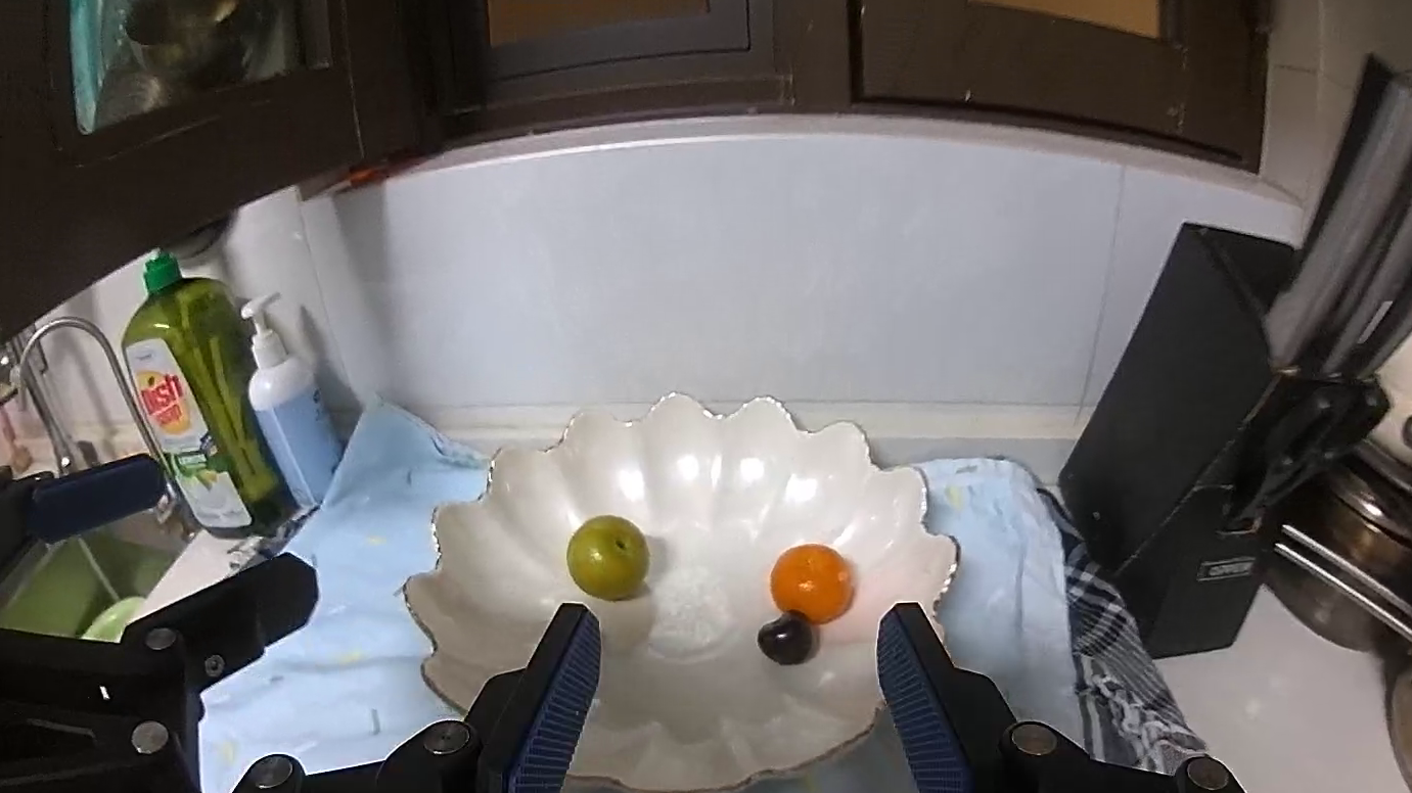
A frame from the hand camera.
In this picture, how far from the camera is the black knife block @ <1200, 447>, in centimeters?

Approximately 24.2 centimeters

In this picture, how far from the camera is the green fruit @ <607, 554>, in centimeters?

Approximately 34.0 centimeters

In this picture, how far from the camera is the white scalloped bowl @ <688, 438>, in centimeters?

Approximately 42.6 centimeters

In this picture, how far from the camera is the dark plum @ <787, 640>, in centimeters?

Approximately 30.8 centimeters

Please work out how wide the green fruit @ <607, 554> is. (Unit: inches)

Approximately 1.9 inches

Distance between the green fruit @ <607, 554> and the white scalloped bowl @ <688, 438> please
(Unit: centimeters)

Approximately 11.4 centimeters

